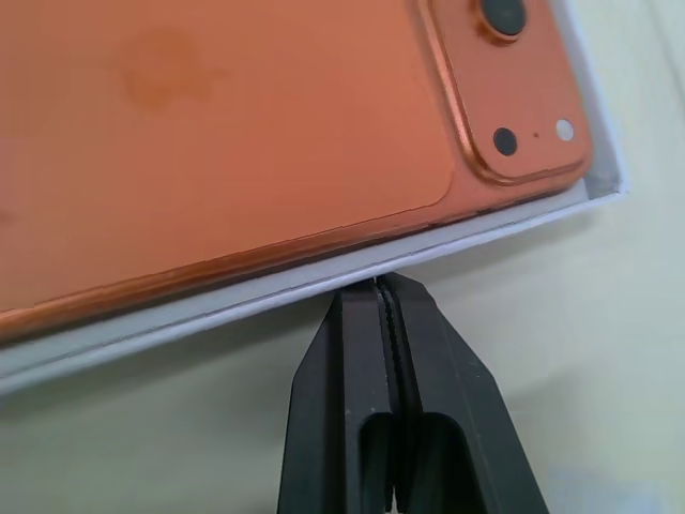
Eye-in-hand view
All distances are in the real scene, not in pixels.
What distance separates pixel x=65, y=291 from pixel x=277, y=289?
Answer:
3.5 centimetres
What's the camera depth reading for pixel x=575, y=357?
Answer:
12.8 centimetres
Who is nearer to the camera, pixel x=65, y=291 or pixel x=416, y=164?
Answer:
pixel x=65, y=291
